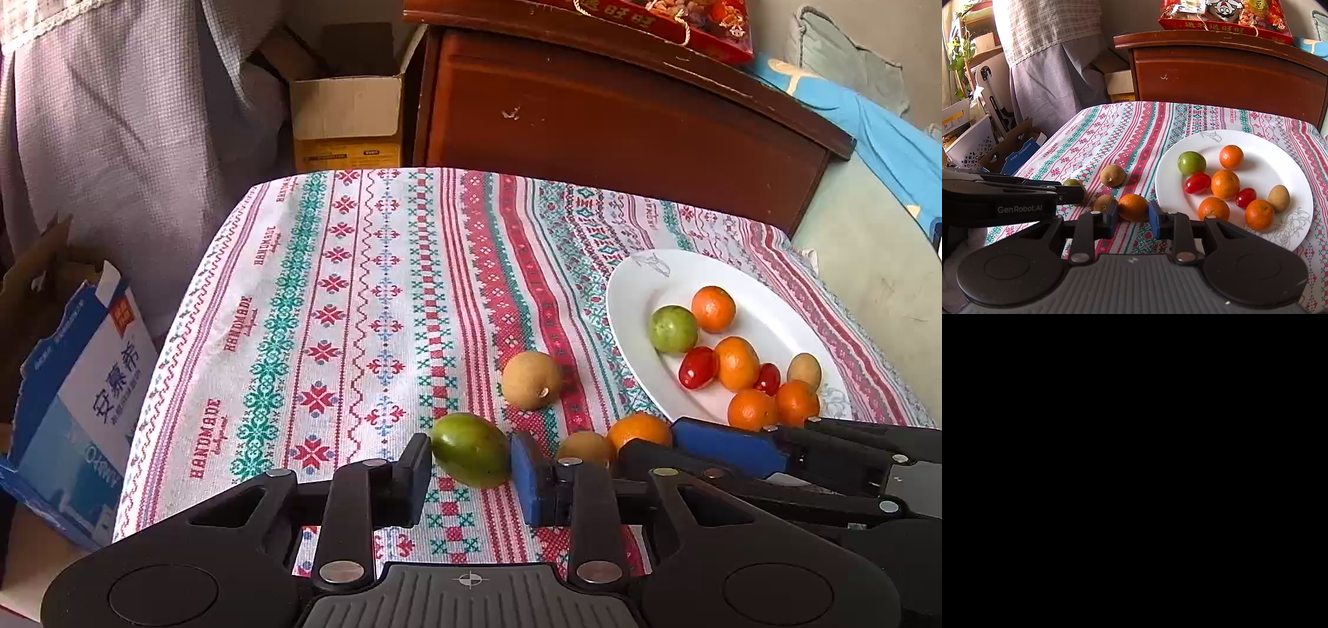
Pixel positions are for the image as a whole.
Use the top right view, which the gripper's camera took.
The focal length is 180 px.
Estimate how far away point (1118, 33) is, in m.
0.654
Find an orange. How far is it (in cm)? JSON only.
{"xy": [1133, 207], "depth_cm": 14.3}
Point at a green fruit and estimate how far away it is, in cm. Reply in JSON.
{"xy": [1191, 162], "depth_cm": 19.1}
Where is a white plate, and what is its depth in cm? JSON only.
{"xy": [1263, 144], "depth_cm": 21.9}
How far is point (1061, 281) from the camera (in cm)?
4.3
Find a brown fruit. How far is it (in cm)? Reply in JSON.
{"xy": [1279, 198], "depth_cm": 13.4}
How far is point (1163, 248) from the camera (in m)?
0.152
